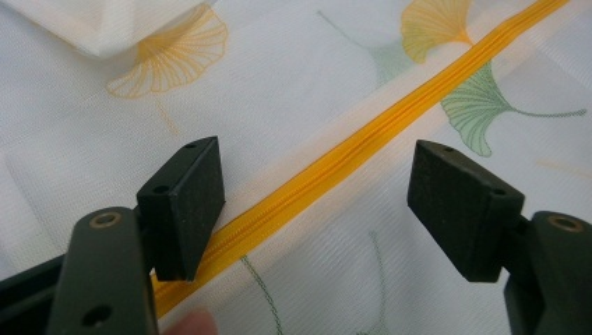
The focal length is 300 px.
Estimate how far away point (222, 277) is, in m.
0.102
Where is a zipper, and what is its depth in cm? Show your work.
Pixel: (363, 140)
Opposite edges: (347, 137), (365, 161)
Size in the image = sqrt((365 - 347)^2 + (161 - 137)^2) = 30 px
Real size ≈ 1.2 cm
Distance = focal length * real size / size in the image = 300 * 1.2 / 30 = 12.0 cm
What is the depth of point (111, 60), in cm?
12.6
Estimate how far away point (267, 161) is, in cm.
12.0
